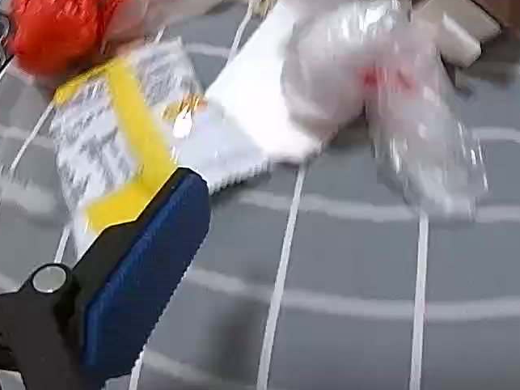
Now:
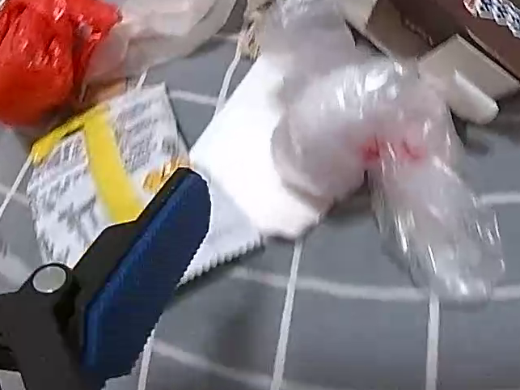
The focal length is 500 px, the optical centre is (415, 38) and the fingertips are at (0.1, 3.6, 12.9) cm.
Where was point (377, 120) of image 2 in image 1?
[375, 50]
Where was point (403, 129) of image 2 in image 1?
[398, 60]
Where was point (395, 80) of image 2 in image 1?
[392, 13]
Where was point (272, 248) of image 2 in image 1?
[277, 174]
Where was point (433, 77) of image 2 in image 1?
[425, 22]
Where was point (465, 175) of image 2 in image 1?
[452, 107]
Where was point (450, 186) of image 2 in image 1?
[439, 115]
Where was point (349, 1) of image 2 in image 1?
out of view
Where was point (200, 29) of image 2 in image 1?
out of view
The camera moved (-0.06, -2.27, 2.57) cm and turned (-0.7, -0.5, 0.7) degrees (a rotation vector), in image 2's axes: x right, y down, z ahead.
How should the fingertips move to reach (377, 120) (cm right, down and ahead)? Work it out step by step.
In image 1: (375, 50)
Lens distortion: small
Without the rotation = (375, 50) rotated by (0.7, 0.5, -0.7) degrees = (380, 44)
Shift in y = 44 − 120 = -76 px
Pixels from centre = 44 − 38 = 6 px
Depth = (focal length × move down − pixels from centre × move ahead) ÷ shift = (500 × (-2.27) − 6 × 2.57) ÷ (-76) = (-1135 − 15.42) ÷ (-76) = -1150.42 ÷ (-76) = 15.1 cm
Right of the camera = (x − centre x) × depth ÷ focal length = (377 − 415) × 15.1 ÷ 500 = -1.1 cm
Down from the camera = (y − centre y) × depth ÷ focal length = (120 − 38) × 15.1 ÷ 500 = 2.5 cm
From the fingertips = (right, down, depth) − fingertips = (-1.1, 2.5, 15.1) − (0.1, 3.6, 12.9) = (-1.2, -1.1, 2.2) cm
Between the fingers? no
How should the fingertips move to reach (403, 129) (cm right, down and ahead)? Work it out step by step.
In image 1: (398, 60)
Lens distortion: small
Without the rotation = (398, 60) rotated by (0.7, 0.5, -0.7) degrees = (403, 54)
Shift in y = 54 − 129 = -75 px
Pixels from centre = 54 − 38 = 16 px
Depth = (focal length × move down − pixels from centre × move ahead) ÷ shift = (500 × (-2.27) − 16 × 2.57) ÷ (-75) = (-1135 − 41.12) ÷ (-75) = -1176.12 ÷ (-75) = 15.7 cm
Right of the camera = (x − centre x) × depth ÷ focal length = (403 − 415) × 15.7 ÷ 500 = -0.4 cm
Down from the camera = (y − centre y) × depth ÷ focal length = (129 − 38) × 15.7 ÷ 500 = 2.9 cm
From the fingertips = (right, down, depth) − fingertips = (-0.4, 2.9, 15.7) − (0.1, 3.6, 12.9) = (-0.5, -0.7, 2.8) cm
Between the fingers? no
